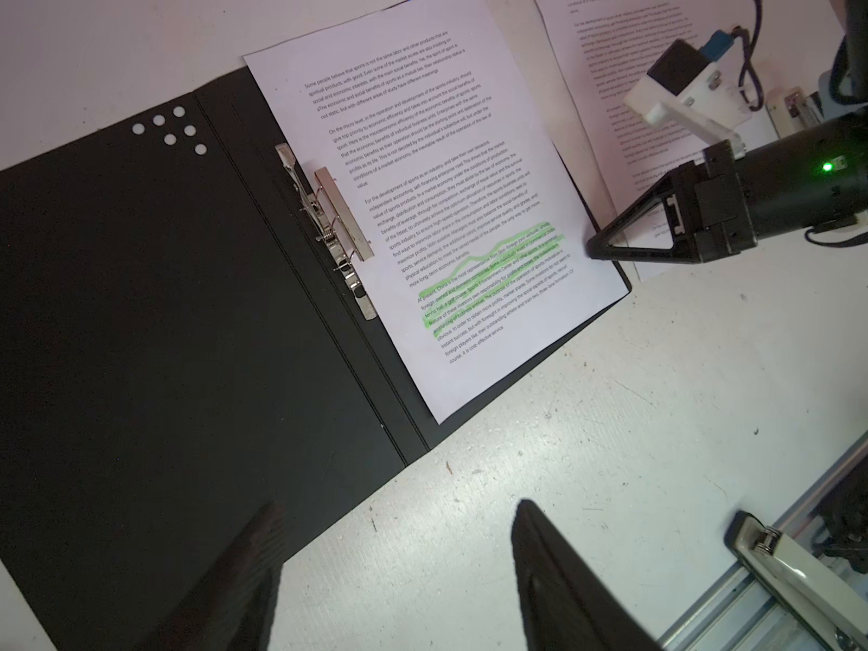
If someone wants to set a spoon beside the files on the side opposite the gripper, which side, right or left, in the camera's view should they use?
right
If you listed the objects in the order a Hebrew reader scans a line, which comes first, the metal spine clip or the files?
the files
